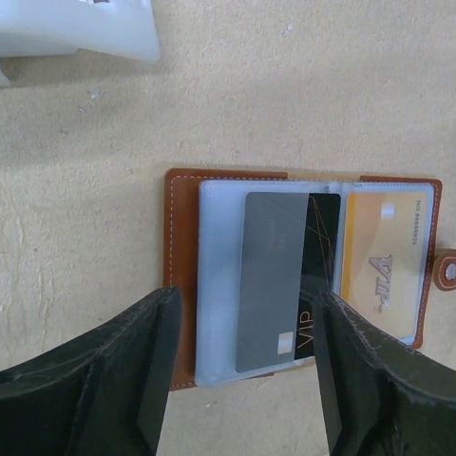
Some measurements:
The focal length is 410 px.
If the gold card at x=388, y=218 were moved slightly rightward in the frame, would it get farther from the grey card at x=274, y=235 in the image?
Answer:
yes
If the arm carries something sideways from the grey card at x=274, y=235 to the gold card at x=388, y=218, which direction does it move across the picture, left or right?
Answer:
right
